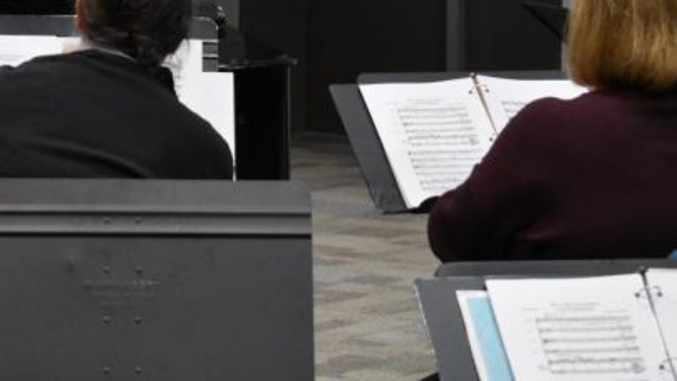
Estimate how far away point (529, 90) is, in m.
7.010
